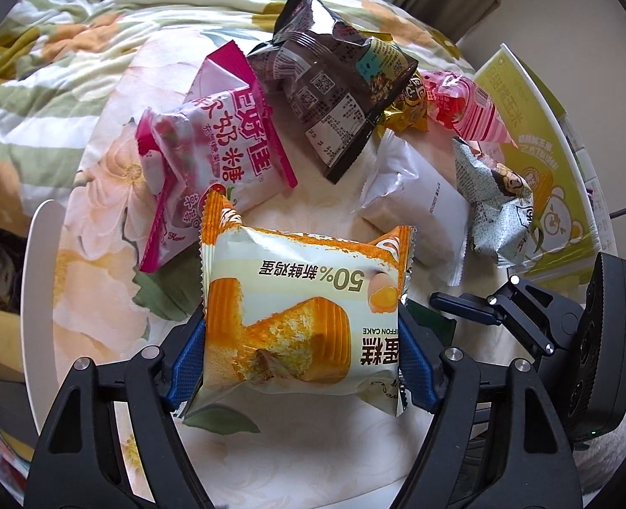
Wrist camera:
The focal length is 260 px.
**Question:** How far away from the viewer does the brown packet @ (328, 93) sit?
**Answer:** Approximately 0.136 meters.

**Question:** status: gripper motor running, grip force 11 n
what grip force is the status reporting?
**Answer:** the reported grip force is 11 n.

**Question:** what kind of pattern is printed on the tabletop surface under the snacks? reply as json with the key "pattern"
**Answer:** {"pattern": "floral"}

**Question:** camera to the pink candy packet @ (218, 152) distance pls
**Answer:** Somewhere near 0.117 meters.

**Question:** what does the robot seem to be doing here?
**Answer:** picking up a packaged snack

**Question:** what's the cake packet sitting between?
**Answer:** it's between the two blue-padded jaws of the gripper.

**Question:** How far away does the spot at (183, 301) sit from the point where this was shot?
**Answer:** Estimated at 0.131 meters.

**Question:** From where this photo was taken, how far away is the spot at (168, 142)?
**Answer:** The depth is 0.098 meters.

